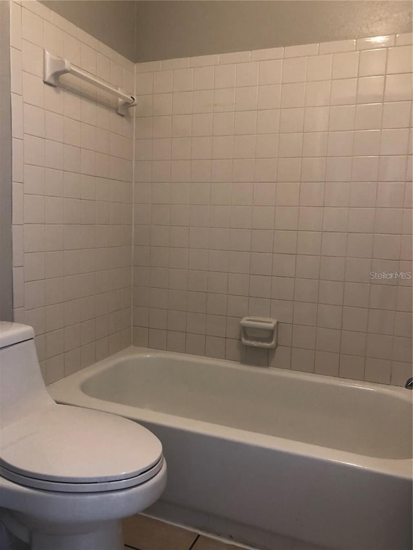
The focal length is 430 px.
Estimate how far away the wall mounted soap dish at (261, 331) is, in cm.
219.5
